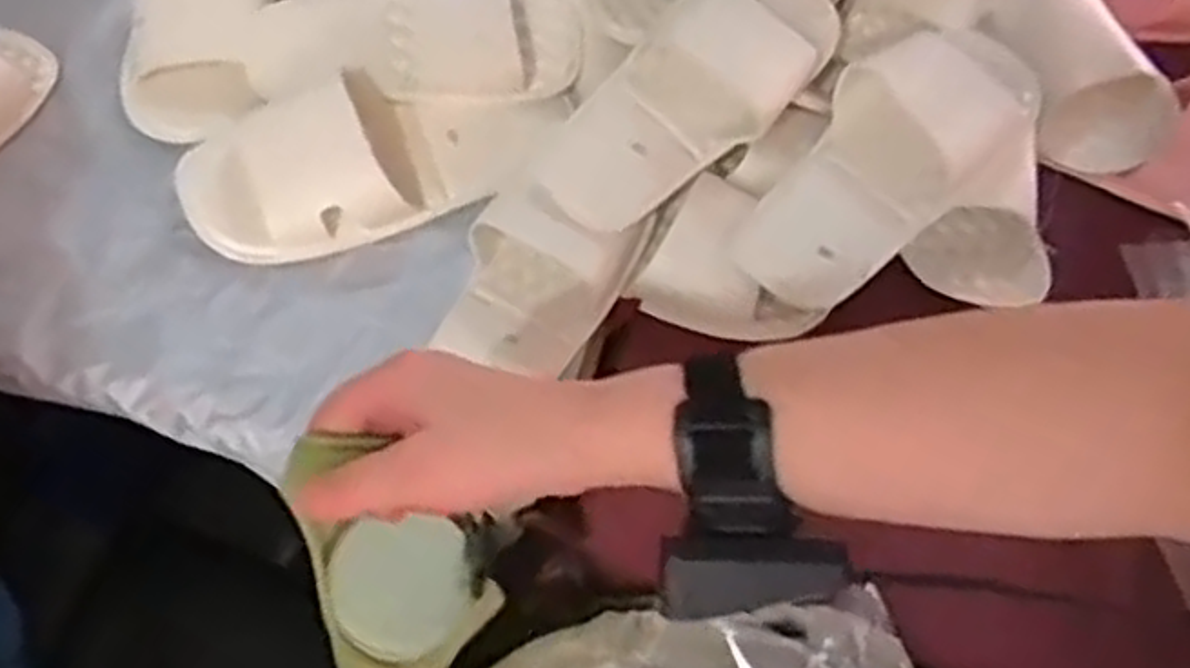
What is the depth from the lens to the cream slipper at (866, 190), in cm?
75.1
